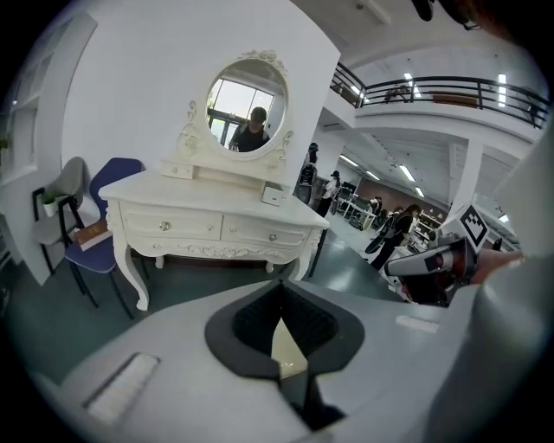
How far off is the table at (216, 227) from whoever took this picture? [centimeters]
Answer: 45.8 cm
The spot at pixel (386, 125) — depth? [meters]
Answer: 1.683 m
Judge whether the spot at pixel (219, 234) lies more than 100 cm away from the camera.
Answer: No
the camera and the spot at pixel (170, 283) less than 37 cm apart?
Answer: No
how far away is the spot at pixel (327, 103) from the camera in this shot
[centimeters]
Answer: 197.3 cm
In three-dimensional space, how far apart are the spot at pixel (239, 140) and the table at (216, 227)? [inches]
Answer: 21.5 in
